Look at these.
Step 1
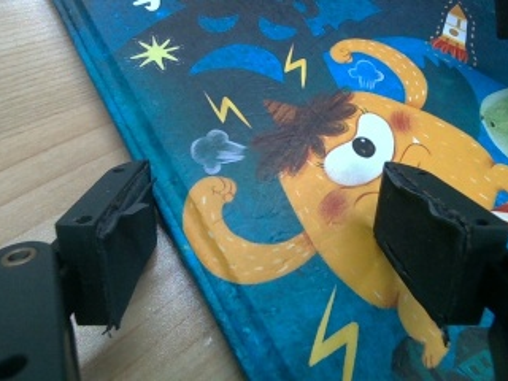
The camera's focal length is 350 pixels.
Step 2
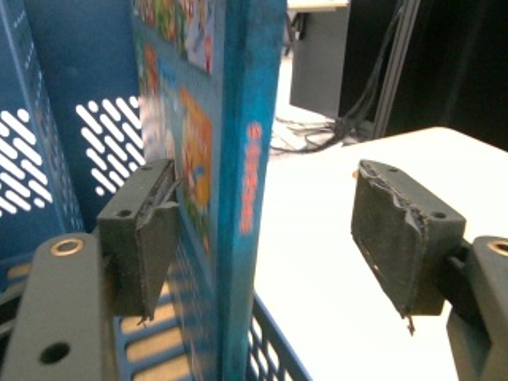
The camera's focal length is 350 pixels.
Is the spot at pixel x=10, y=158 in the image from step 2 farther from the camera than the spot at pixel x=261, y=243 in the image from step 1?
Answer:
Yes
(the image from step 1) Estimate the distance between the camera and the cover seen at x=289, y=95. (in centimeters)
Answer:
About 12.6 cm
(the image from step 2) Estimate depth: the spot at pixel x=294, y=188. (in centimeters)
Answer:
About 43.5 cm
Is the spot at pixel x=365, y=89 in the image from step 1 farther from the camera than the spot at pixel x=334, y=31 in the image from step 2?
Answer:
No
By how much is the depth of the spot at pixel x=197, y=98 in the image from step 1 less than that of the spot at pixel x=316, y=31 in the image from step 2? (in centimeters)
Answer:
166.5 cm
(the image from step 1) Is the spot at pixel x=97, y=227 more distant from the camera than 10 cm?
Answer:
No
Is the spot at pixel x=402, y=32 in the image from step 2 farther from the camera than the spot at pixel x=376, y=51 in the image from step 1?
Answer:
Yes
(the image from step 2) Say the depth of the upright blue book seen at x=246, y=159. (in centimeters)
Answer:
About 7.7 cm
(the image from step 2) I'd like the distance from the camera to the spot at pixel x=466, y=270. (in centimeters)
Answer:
About 7.2 cm
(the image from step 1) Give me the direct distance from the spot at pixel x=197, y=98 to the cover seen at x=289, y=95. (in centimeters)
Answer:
About 3.3 cm
